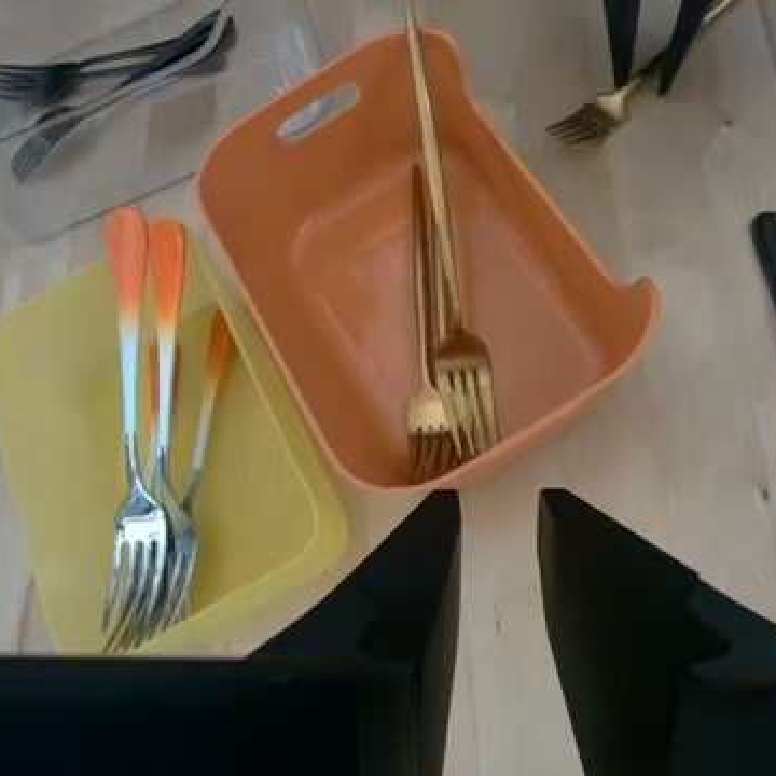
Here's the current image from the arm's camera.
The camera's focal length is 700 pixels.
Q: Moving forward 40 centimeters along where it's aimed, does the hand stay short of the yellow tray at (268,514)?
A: no
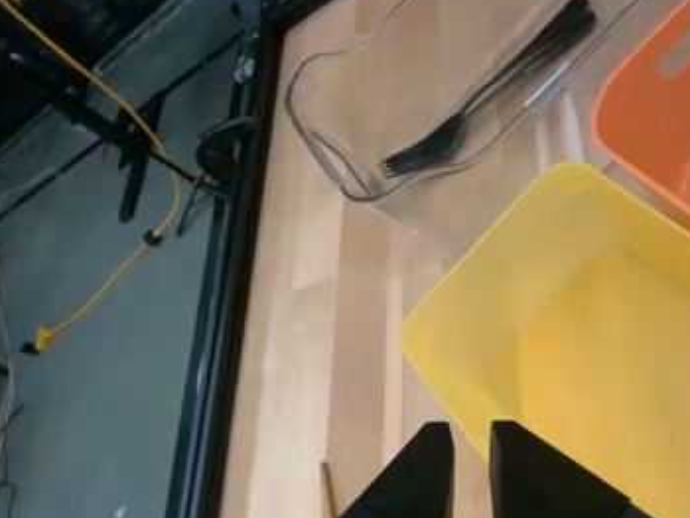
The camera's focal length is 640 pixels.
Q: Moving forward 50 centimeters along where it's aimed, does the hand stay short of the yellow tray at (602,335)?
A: no
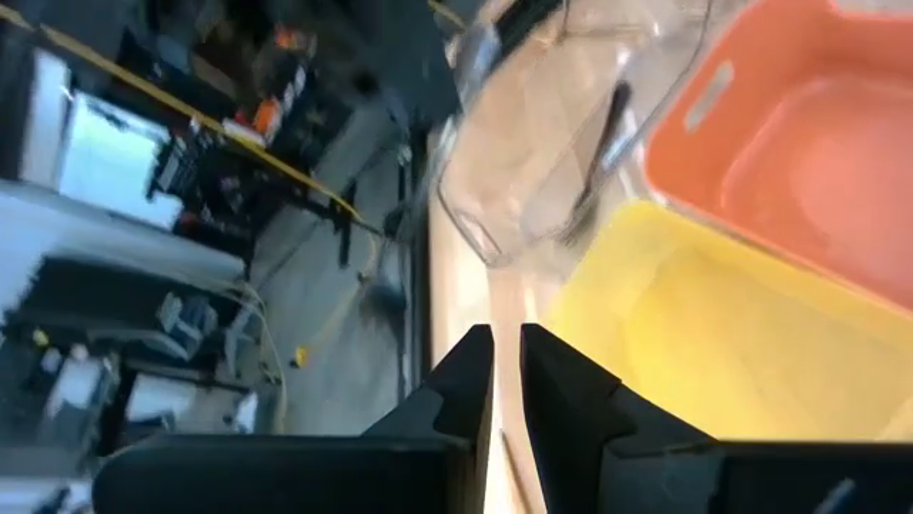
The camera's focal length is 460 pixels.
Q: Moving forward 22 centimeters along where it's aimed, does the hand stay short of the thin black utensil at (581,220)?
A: yes
